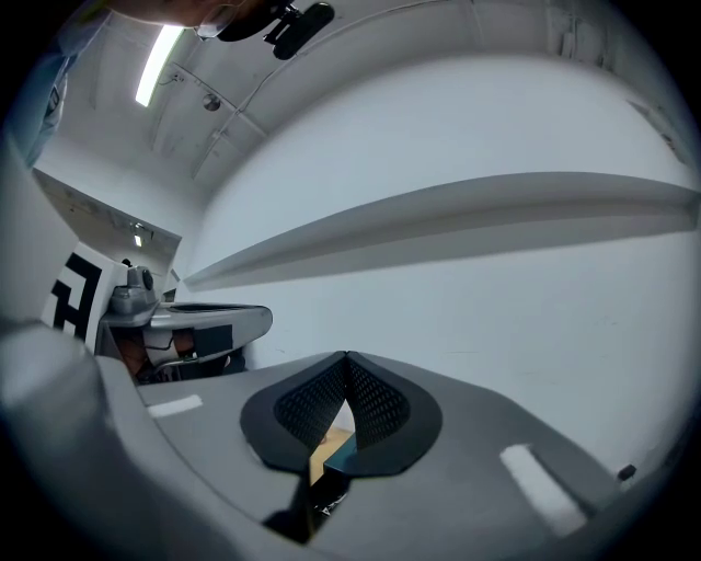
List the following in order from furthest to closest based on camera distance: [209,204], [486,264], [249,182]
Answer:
[209,204]
[249,182]
[486,264]

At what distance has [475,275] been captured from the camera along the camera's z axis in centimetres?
43.6

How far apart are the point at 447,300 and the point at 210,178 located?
3.62 m

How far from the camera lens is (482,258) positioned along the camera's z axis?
17.17 inches

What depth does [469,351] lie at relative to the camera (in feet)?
1.29

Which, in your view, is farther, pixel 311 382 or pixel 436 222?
pixel 436 222

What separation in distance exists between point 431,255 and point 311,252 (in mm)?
530

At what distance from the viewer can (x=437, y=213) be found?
0.50 metres

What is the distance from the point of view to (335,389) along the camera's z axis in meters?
0.09

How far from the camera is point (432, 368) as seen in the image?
426 millimetres

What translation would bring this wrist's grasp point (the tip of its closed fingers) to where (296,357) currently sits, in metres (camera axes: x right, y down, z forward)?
(-0.231, 0.302, 0.559)

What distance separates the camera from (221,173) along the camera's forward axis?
2.05 metres

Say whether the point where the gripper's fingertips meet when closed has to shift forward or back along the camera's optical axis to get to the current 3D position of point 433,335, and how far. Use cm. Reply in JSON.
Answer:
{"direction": "forward", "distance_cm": 34.6}

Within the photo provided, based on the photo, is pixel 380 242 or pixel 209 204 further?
pixel 209 204

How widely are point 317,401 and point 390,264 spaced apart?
1.771 ft

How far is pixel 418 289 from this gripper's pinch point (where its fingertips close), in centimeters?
46.4

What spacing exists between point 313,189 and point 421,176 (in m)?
0.43

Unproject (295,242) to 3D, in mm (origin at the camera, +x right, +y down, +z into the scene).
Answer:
(-261, -162, 749)

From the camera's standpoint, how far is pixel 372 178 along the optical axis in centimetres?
50.5

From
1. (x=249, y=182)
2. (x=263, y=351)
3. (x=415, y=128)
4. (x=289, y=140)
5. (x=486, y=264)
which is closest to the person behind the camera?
(x=486, y=264)

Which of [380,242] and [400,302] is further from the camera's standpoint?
[380,242]

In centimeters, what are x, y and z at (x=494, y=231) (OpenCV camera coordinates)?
(47.1, -14.8, 43.0)

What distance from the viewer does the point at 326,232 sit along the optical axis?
66.1 cm

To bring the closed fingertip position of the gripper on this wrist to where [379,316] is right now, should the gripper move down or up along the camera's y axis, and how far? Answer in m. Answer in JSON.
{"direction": "down", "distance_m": 0.080}

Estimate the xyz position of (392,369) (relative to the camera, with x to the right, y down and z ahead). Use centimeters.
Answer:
(2.3, 5.0, 8.1)

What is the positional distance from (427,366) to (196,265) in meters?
2.18

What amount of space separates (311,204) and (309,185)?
0.13m
